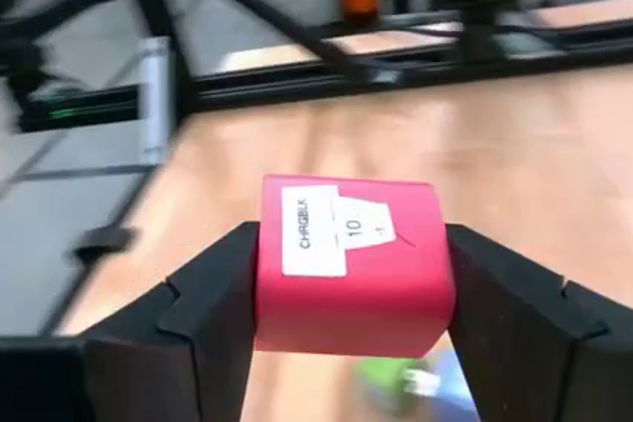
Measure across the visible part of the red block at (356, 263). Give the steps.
Real size ~ 3.7 cm
Endpoints: (351, 354), (362, 180)
Size in pixels = sqrt((362 - 351)**2 + (354 - 180)**2) = 174 px
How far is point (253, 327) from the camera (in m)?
0.093
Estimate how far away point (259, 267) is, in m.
0.091
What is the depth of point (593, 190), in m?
0.370
